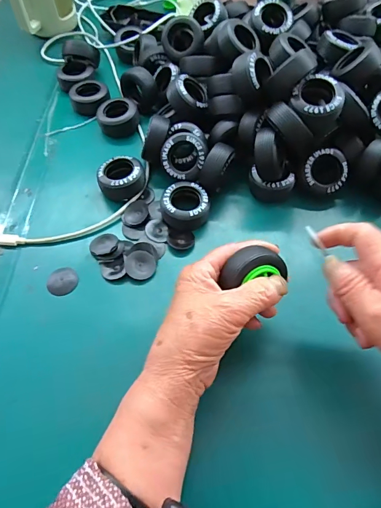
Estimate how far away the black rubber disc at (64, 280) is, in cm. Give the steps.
Opposite edges: (46, 282), (78, 282)
Physical size: about 3.0 cm
Apparent size = 78 - 46 = 32 px
Focal length: about 380 px
Distance from the camera = focal length * physical size / apparent size = 380 * 3.0 / 32 = 35.6 cm
